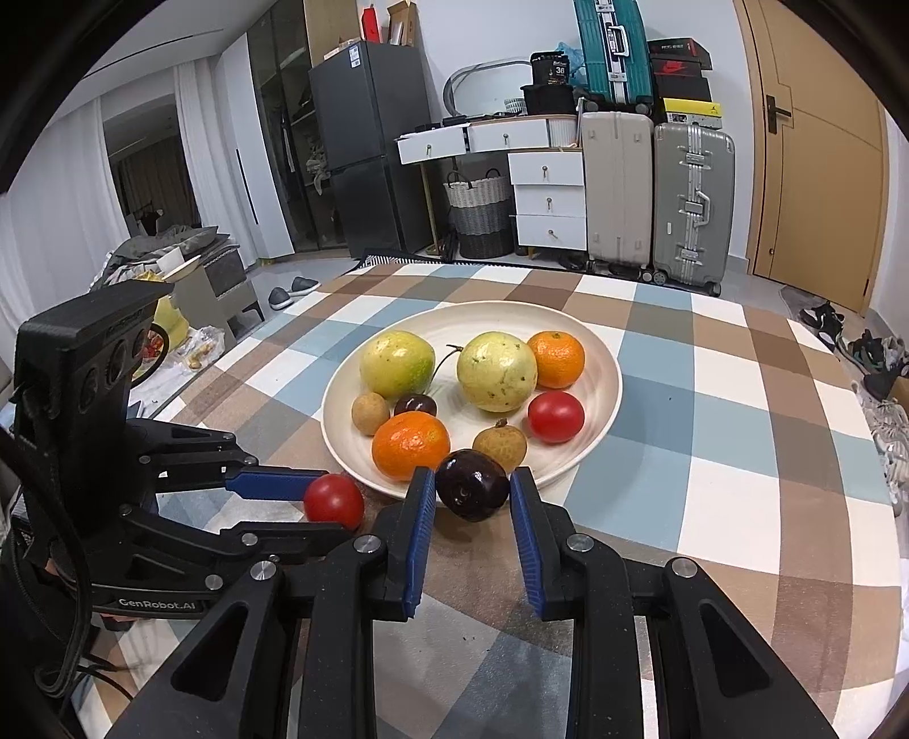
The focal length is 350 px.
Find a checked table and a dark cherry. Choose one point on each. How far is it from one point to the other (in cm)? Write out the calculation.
Checked table: pixel (739, 410), depth: about 22.8 cm
Dark cherry: pixel (472, 484), depth: about 12.5 cm
Gap across the image: about 22.4 cm
Depth gap = 22.8 - 12.5 = 10.3 cm
Distance = sqrt(gap across the image^2 + depth gap^2) = sqrt(22.4^2 + 10.3^2) = 24.7 cm
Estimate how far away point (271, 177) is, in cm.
250.4
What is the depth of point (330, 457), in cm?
25.6
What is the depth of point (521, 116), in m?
1.40
